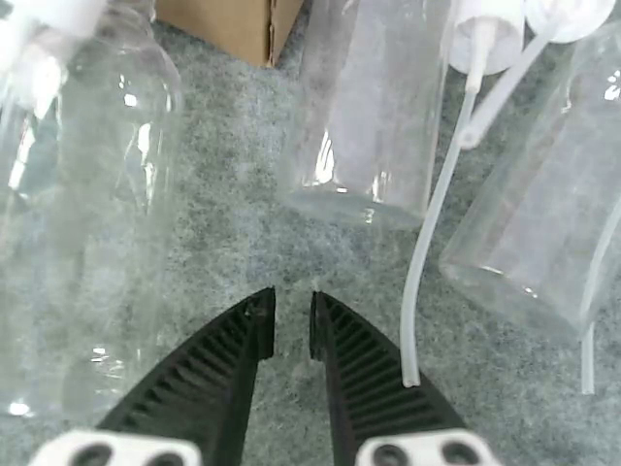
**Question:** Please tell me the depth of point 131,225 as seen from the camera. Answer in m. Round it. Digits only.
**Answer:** 0.14

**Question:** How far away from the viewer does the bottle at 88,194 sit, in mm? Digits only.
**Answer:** 138

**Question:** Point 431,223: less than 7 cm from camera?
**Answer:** No

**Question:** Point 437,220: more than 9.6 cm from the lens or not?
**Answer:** Yes

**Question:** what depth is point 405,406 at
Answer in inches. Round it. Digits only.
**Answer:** 4

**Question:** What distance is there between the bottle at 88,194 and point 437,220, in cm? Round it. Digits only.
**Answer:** 11

